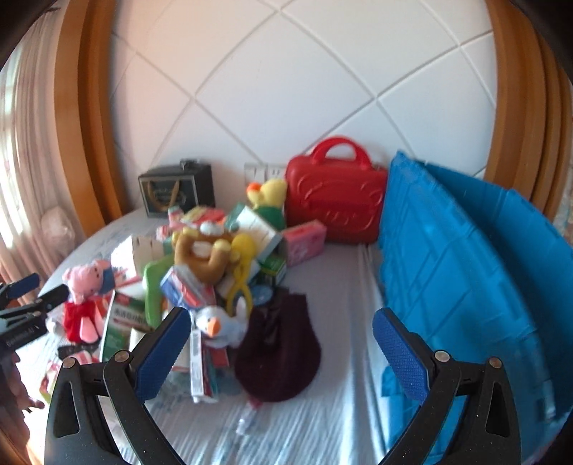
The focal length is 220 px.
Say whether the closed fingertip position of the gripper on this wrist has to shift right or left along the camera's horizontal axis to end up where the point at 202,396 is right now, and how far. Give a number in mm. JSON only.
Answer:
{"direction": "left", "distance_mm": 108}

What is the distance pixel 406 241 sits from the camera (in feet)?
0.96

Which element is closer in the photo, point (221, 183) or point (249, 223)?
point (249, 223)

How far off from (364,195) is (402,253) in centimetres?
27.3

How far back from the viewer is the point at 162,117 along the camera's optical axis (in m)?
0.65

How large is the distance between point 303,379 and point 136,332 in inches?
11.13

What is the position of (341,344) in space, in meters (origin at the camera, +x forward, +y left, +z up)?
(0.375, -0.111, -0.188)

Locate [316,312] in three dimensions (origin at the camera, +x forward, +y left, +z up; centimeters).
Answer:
(44.2, -7.1, -14.2)

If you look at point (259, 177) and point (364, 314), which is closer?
point (364, 314)

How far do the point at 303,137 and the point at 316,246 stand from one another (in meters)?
0.35

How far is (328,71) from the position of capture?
49.4cm

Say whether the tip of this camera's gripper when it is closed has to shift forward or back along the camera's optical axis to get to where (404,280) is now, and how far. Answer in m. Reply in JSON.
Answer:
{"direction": "forward", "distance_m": 0.140}

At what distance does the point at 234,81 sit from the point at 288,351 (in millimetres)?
748

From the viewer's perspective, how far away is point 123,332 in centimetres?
28.9

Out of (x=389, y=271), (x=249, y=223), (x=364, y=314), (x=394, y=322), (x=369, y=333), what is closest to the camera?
(x=394, y=322)

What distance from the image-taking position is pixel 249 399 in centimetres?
29.1

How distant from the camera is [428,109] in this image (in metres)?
0.48

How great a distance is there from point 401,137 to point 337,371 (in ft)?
2.17

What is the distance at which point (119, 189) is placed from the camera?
78.9 cm

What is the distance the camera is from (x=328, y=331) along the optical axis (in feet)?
1.32

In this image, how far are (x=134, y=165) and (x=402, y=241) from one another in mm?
1036

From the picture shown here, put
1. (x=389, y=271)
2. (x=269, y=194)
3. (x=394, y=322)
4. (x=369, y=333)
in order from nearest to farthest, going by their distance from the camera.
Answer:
(x=394, y=322) → (x=389, y=271) → (x=369, y=333) → (x=269, y=194)

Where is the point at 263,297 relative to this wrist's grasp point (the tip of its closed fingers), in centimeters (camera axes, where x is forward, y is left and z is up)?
(31.7, 3.9, -7.2)

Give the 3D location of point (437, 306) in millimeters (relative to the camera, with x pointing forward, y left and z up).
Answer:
(163, -145, -57)

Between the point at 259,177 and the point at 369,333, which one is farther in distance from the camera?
the point at 259,177

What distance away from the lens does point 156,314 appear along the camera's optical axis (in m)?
0.32

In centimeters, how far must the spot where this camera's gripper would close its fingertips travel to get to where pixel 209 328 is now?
20.6
